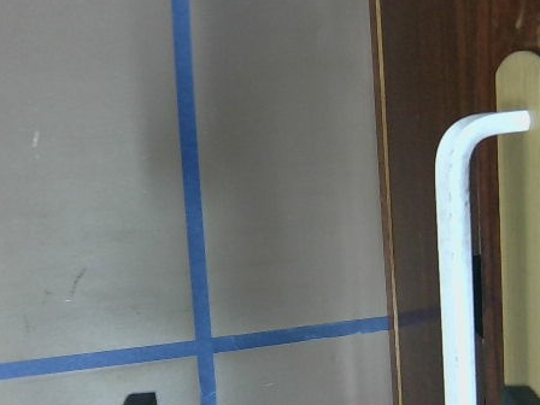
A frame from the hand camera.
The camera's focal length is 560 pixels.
measured depth of the point at (438,123): 10.9 inches
greater camera distance (the point at (27,401), the point at (520,262)): the point at (27,401)
distance between the point at (27,401) and the point at (520,262): 11.8 inches
the point at (83,258) camera depth: 13.5 inches
the point at (335,257) depth from viewpoint: 14.6 inches
sensor-to-point at (147,92) distance: 13.0 inches
real distance the point at (335,257) to the point at (83,258): 6.2 inches
